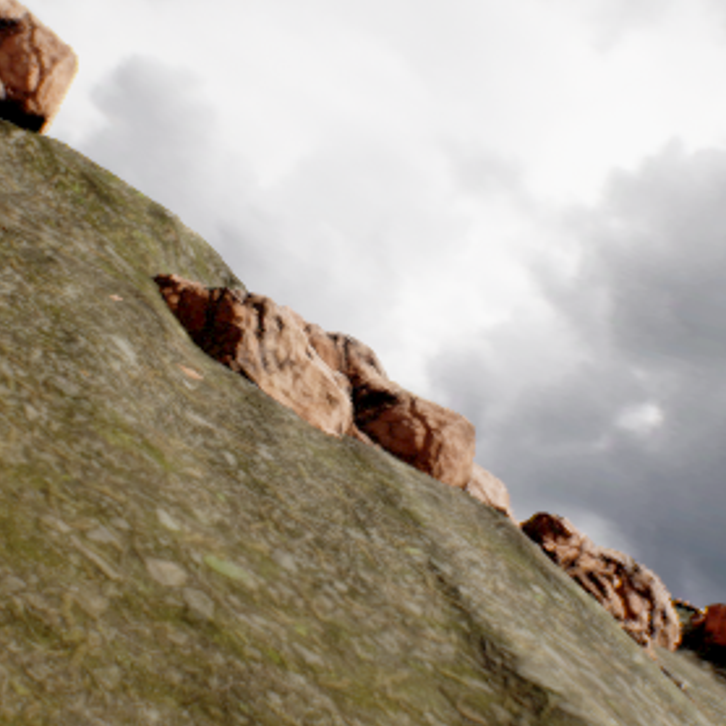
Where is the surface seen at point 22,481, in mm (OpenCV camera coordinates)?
(-9739, 3322, 23814)

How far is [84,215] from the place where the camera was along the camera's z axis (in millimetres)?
61130

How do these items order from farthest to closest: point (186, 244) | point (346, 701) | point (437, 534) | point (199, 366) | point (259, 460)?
point (186, 244)
point (199, 366)
point (437, 534)
point (259, 460)
point (346, 701)

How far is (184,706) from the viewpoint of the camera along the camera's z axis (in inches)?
729

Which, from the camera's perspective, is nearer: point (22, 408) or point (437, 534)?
point (22, 408)

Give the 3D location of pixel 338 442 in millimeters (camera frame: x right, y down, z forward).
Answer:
(-1532, 4539, 49439)

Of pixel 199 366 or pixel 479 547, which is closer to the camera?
pixel 479 547

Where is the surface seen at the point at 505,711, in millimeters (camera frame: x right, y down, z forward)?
(4142, 10170, 25426)

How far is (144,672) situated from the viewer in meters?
19.1

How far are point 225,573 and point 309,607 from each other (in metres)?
2.96

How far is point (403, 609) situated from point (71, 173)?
162 feet

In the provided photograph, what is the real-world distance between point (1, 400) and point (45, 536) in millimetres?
7337

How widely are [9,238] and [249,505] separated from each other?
22.2 meters

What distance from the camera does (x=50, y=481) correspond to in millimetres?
24759

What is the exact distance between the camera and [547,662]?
30295 mm

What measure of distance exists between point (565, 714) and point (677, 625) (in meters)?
37.1

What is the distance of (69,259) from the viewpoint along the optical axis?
47.7 m

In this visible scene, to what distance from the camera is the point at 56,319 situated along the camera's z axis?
3654 cm

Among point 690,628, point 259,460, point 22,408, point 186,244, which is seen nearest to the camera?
point 22,408

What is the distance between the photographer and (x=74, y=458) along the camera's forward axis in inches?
1054

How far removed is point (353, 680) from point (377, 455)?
28880 millimetres

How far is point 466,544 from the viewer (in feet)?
139

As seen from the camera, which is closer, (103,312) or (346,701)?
(346,701)
